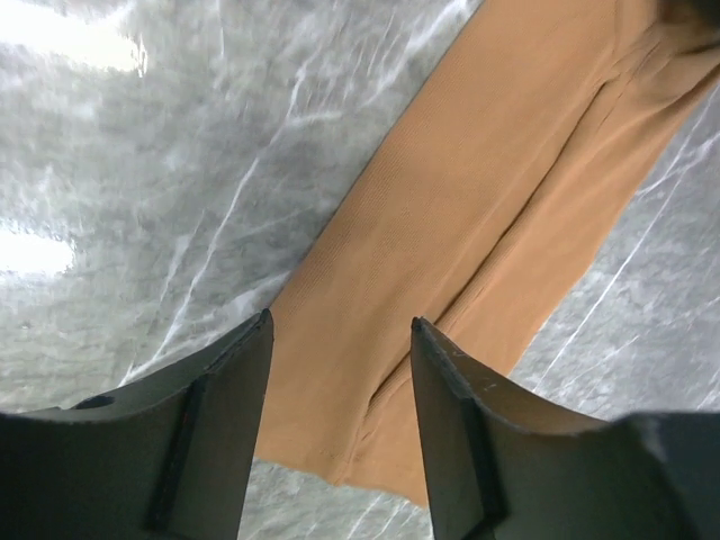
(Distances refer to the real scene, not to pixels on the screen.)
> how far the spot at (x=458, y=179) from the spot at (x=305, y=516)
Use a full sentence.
The 3D distance between the spot at (x=458, y=179) and the spot at (x=305, y=516) comes to 9.7 inches.
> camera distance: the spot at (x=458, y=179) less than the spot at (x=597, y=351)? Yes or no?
Yes
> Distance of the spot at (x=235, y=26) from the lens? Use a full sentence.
The camera sees the spot at (x=235, y=26) at a depth of 7.4 inches.
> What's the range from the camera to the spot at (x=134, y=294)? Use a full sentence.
Relative to the camera, the spot at (x=134, y=294) sits at a depth of 8.1 inches.
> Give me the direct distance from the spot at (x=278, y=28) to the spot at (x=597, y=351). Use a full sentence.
Going straight from the spot at (x=278, y=28) to the spot at (x=597, y=351) covers 14.1 inches.
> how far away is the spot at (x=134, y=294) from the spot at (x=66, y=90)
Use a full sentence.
The real-world distance between the spot at (x=66, y=90) and the spot at (x=134, y=294) is approximately 3.5 inches.
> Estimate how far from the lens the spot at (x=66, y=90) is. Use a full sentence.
The distance from the camera to the spot at (x=66, y=90) comes out to 6.7 inches.
